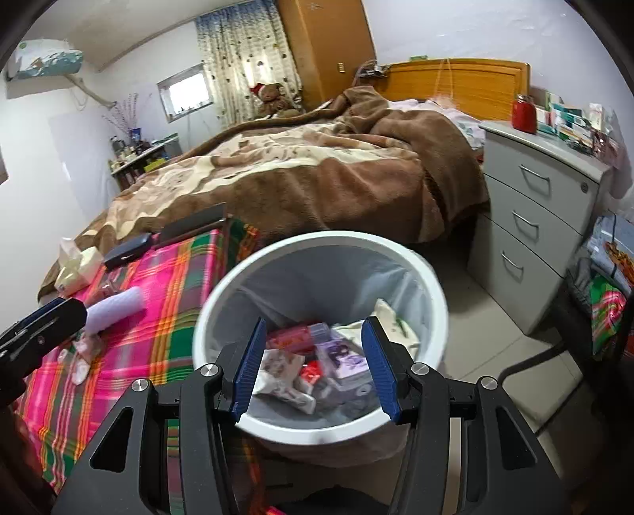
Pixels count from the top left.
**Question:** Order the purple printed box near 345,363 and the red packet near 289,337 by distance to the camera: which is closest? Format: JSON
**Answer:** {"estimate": "purple printed box"}

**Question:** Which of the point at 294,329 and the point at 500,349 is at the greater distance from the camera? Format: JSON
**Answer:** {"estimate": "point at 500,349"}

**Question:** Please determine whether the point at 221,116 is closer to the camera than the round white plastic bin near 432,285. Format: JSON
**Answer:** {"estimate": false}

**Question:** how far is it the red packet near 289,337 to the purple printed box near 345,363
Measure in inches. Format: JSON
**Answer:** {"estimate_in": 3.8}

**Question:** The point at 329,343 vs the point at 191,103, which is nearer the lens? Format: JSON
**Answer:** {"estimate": "point at 329,343"}

